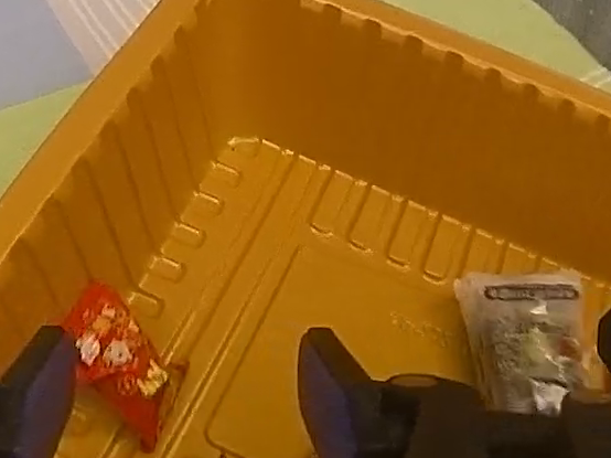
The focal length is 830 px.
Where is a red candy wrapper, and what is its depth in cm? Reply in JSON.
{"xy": [114, 354], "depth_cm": 23.7}
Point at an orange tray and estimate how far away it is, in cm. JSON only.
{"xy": [292, 156], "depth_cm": 32.4}
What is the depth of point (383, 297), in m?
0.29
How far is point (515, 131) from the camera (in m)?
0.28
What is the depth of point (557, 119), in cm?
27.0
